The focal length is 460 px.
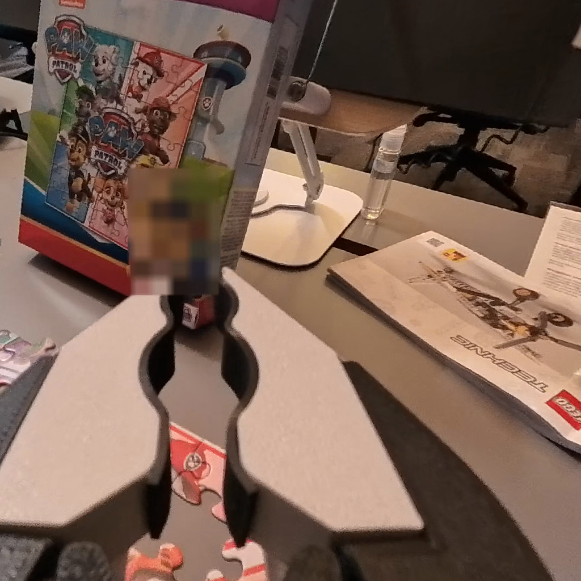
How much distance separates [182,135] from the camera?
27.0cm

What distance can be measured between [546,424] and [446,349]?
6.7cm

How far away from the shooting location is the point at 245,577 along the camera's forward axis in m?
0.19

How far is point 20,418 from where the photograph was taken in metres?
0.07

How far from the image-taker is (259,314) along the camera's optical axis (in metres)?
0.11

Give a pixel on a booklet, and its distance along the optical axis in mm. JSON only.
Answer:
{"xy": [505, 337], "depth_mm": 341}

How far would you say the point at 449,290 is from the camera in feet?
1.26

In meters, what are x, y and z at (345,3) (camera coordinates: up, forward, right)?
(0.168, 0.288, 0.027)

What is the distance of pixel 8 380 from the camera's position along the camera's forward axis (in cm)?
24.8

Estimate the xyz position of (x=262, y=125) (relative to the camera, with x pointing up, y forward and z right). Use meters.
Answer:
(0.096, 0.275, -0.020)

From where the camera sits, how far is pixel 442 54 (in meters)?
0.28

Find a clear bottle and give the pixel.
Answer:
(384, 172)

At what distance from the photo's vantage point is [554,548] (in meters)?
0.23
